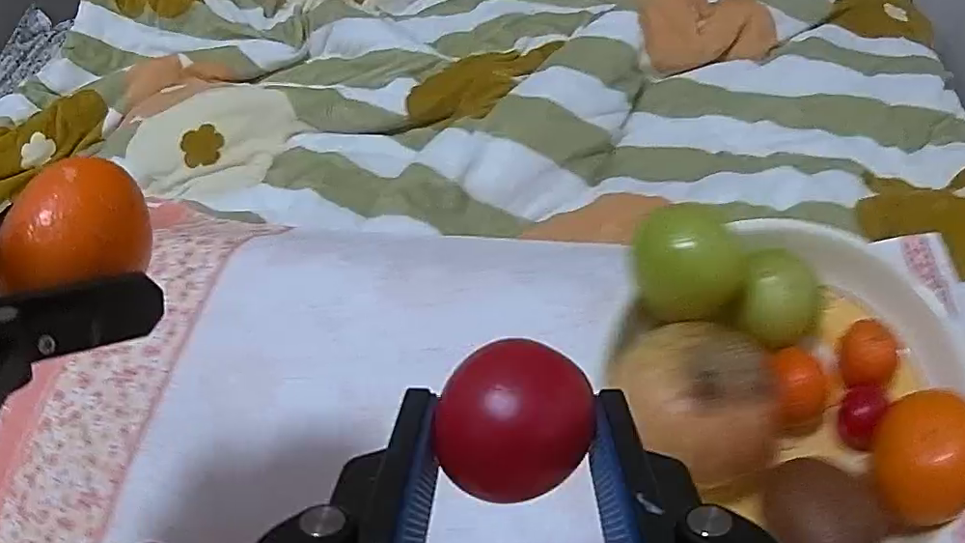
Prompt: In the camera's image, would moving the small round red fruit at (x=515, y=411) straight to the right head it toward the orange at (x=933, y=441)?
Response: yes

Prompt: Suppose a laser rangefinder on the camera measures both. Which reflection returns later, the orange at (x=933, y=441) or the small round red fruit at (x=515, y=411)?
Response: the orange

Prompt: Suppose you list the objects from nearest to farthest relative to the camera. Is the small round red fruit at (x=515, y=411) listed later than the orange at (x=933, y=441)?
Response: no

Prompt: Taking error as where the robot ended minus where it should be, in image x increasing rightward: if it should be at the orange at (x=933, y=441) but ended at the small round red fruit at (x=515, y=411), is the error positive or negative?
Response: negative

